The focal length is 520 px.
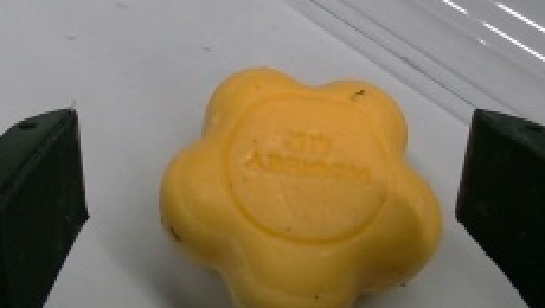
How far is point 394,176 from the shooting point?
0.117m

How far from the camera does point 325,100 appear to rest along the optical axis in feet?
0.410

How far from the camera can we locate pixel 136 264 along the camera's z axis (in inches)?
5.35

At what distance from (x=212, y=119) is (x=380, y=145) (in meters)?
0.040

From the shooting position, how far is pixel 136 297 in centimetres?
13.2

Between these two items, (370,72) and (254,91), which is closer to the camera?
(254,91)

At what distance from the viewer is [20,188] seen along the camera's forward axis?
70 millimetres

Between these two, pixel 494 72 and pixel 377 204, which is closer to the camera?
pixel 377 204

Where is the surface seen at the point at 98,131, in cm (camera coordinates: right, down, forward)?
(-5.3, -0.7, 15.3)

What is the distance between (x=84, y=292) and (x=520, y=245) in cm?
10.1

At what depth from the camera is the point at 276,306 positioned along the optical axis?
10.5cm

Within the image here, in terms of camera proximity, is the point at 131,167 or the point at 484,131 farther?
the point at 131,167

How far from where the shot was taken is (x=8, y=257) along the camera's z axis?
67 mm

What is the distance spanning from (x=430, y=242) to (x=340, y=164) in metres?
0.026

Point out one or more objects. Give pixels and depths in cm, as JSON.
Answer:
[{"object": "orange flower-shaped soap", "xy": [302, 195], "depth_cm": 11.2}]

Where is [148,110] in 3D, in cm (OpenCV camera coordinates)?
(-3.9, -1.4, 15.8)

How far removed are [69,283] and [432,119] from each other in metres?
0.118

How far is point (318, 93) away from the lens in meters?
0.127
